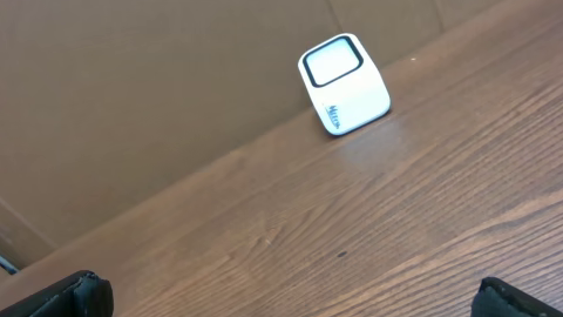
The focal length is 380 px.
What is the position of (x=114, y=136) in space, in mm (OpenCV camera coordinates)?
(-278, -36, 638)

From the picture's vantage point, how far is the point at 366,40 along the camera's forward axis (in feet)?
1.95

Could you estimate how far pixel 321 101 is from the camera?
47.5 cm

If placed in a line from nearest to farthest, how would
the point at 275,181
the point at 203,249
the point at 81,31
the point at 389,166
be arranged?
the point at 389,166 < the point at 203,249 < the point at 275,181 < the point at 81,31

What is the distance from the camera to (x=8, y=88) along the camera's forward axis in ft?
1.92

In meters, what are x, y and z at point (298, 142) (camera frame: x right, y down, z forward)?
(0.025, -0.022, 0.543)

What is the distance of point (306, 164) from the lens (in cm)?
48.3

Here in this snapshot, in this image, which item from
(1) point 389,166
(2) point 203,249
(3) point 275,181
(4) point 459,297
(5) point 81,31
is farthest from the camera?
(5) point 81,31

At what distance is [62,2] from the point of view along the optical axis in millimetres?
532

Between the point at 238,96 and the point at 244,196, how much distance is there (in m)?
0.20

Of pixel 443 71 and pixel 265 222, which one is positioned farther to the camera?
pixel 443 71

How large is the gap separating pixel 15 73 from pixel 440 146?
602mm

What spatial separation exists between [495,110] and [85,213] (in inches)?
26.80

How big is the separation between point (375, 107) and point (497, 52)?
167 millimetres

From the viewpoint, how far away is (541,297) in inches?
8.78

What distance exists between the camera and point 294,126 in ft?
1.94

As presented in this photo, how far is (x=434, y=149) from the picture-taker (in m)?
0.38

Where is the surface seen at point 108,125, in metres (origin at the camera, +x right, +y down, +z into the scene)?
(-0.283, -0.055, 0.627)

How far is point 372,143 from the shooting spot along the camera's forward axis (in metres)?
0.45

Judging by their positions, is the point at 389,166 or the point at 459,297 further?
the point at 389,166

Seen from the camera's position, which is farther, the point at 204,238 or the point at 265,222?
the point at 204,238

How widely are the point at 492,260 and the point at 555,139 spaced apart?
13.4cm

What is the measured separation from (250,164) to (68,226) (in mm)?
403
